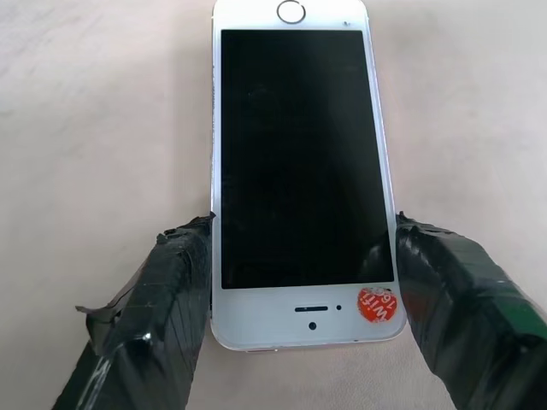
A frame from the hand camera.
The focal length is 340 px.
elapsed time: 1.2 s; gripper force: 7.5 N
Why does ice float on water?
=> Ice floats because it is less dense than liquid water.
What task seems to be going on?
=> gripping or handling a phone
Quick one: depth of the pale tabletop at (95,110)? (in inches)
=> around 4.6 inches
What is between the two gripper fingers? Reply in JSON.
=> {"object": "smartphone"}
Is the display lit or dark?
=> The display is dark.
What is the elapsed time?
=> 1.2 s
